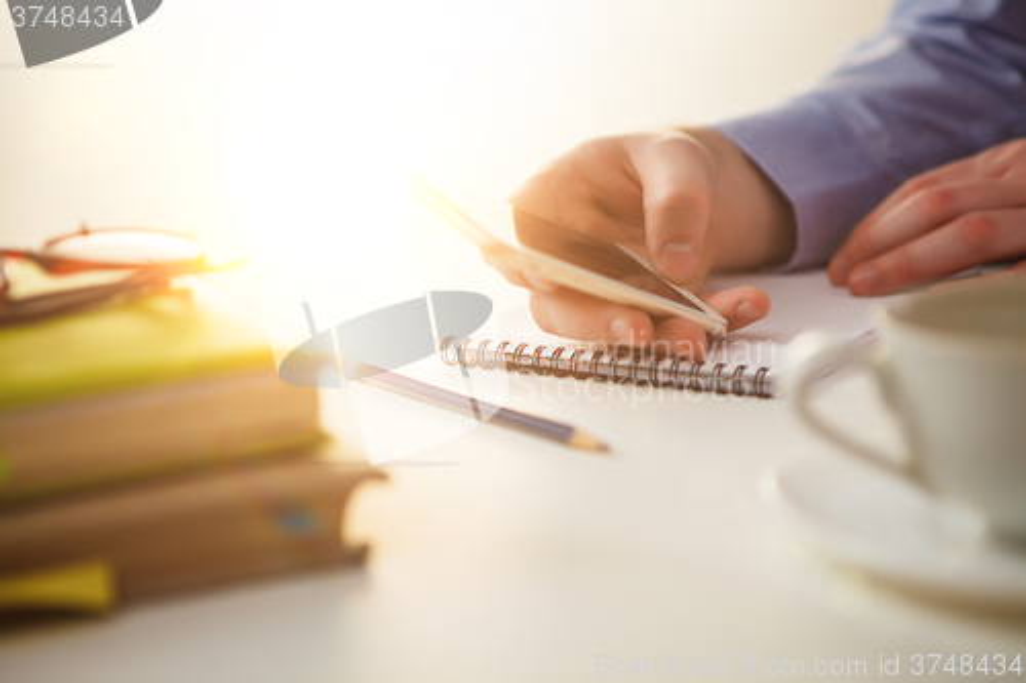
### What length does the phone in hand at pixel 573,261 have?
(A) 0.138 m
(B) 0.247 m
A

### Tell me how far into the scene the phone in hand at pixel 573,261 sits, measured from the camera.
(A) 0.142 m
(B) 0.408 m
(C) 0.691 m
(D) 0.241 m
B

